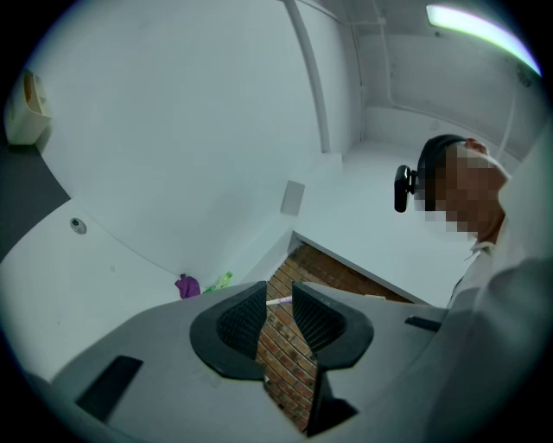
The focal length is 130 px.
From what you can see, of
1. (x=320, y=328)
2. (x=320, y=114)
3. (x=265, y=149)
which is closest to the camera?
(x=320, y=328)

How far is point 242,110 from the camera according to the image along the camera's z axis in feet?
1.494

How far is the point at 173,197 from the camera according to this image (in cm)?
41.3

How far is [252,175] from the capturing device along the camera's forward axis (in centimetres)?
63.4

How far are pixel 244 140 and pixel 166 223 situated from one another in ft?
1.579

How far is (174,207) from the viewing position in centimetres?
43.0

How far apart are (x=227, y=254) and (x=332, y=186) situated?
2.946 ft

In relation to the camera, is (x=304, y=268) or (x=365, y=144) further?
(x=365, y=144)

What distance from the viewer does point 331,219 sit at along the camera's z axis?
0.788 metres

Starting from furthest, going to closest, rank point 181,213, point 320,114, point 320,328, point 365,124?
point 365,124, point 320,114, point 181,213, point 320,328

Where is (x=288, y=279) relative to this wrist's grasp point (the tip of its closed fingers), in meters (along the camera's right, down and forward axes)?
(0.062, 0.319, 0.660)

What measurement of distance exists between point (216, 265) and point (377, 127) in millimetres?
2118

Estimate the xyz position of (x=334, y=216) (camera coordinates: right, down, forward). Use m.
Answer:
(0.370, -0.018, 0.792)

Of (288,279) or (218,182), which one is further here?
(288,279)

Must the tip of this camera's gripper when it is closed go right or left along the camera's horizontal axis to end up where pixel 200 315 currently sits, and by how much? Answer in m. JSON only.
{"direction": "left", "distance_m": 0.050}

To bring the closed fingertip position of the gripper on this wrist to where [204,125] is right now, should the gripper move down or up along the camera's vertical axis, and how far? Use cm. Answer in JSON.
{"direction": "up", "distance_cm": 40.5}

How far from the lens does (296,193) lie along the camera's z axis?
0.792m

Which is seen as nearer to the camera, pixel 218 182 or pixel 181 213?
pixel 181 213

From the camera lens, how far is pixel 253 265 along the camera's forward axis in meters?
0.689

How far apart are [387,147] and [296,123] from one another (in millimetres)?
1249

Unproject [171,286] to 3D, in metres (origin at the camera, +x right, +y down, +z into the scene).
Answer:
(-0.437, 0.280, 0.418)

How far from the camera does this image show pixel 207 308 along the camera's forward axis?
0.063 metres

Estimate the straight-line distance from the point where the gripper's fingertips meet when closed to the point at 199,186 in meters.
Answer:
0.518

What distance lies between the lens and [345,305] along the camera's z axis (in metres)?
0.064

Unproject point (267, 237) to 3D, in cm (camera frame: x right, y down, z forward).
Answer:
(-5.8, 11.0, 78.7)

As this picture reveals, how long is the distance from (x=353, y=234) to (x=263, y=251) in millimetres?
526

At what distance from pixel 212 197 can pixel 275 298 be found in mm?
656
